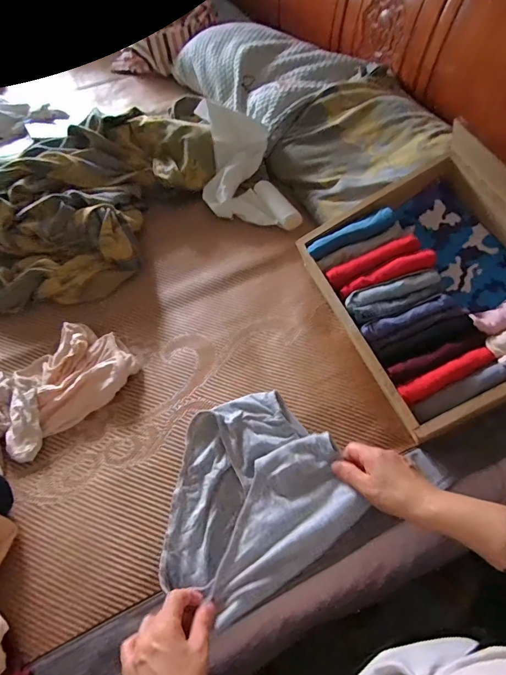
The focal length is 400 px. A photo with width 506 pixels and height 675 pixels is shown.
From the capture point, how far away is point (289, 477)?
0.525 metres

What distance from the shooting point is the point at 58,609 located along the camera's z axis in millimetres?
481

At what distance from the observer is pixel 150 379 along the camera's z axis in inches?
25.40

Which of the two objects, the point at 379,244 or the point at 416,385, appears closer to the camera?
the point at 416,385

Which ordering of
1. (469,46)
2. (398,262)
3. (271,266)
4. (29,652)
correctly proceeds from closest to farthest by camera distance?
1. (29,652)
2. (398,262)
3. (271,266)
4. (469,46)

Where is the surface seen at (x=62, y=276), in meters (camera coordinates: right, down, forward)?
(-0.349, -0.112, 0.742)

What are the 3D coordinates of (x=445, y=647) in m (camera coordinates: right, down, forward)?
(0.187, 0.302, 0.395)

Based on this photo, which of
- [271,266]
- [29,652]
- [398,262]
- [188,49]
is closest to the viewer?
[29,652]

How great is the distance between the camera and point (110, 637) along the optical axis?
0.459 meters

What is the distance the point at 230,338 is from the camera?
691 mm

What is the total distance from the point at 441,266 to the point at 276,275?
285 mm

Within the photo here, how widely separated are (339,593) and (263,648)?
0.363 ft

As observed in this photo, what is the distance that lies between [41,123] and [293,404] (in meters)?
1.008

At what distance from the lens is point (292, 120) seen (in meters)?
0.917

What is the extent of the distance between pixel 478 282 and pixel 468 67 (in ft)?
1.940

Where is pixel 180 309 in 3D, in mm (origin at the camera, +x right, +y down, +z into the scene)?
(-132, -52, 741)

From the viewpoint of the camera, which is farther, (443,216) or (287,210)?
(287,210)

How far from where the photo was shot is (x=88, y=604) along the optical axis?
48.7 centimetres

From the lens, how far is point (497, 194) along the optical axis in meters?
0.594

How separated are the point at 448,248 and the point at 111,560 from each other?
684 mm

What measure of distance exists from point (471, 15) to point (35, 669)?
4.300 feet

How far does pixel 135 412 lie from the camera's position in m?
0.614

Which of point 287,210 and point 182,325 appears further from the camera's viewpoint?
point 287,210
